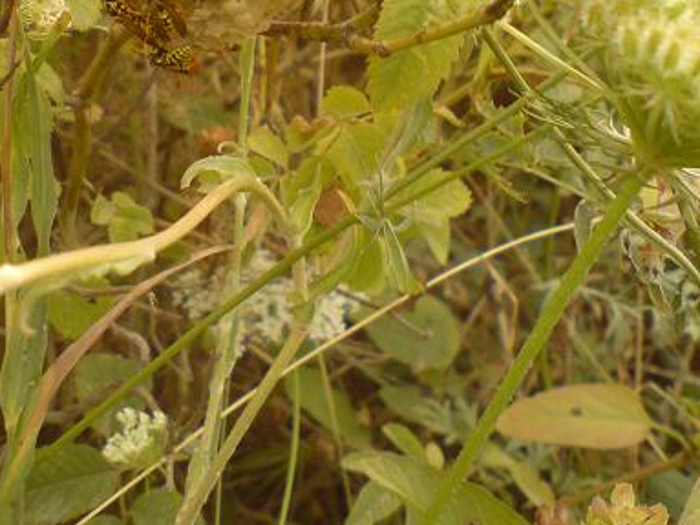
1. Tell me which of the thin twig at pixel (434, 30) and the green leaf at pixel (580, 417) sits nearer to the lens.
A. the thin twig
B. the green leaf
A. the thin twig
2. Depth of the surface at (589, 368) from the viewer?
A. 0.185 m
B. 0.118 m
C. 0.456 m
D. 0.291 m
C. 0.456 m
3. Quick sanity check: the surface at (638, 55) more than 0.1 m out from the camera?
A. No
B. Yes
B. Yes
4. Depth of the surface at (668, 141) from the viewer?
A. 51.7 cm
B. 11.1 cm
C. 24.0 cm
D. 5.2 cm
C. 24.0 cm
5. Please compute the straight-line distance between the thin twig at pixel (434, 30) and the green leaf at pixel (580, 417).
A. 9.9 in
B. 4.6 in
B. 4.6 in
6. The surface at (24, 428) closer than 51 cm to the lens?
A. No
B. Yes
B. Yes
